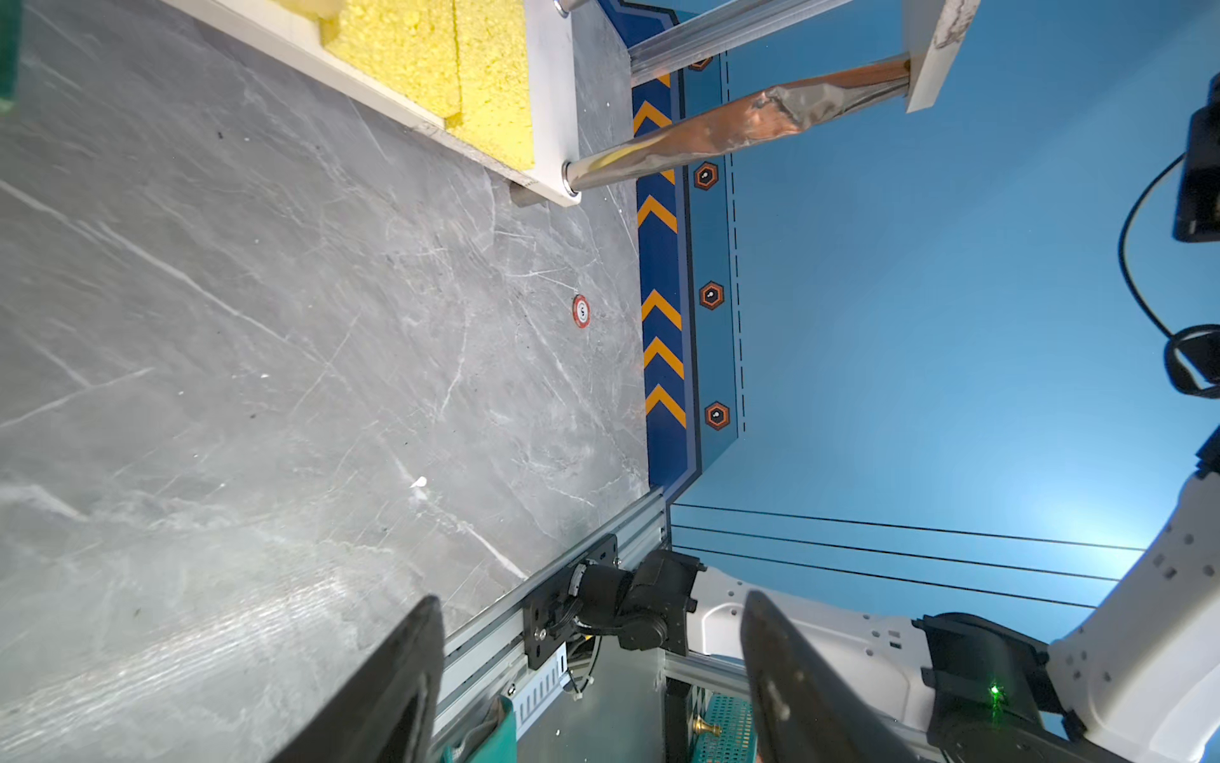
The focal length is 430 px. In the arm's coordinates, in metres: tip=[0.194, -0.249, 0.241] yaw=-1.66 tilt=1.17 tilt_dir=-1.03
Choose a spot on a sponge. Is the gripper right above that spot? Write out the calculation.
Sponge: pixel (396, 38)
Where the gripper would land: (152, 518)
Offset right in the picture ≈ 0.051 m
Offset up in the picture ≈ 0.233 m
Picture right, in the arm's axes = (cos(yaw), sin(yaw)) = (cos(-1.66), sin(-1.66)) = (-0.089, -0.996)
Picture up, in the arm's axes = (-sin(yaw), cos(yaw)) = (0.996, -0.089)
Move = offset right · picture right + offset up · picture up = 0.051 · (-0.089, -0.996) + 0.233 · (0.996, -0.089) = (0.228, -0.072) m
Target = tip + move = (0.194, -0.249) + (0.228, -0.072) = (0.422, -0.321) m
Length of the move = √(0.228² + (-0.072)²) = 0.239 m
Lined up (within 0.02 m)? 0.239 ≥ 0.02, so no
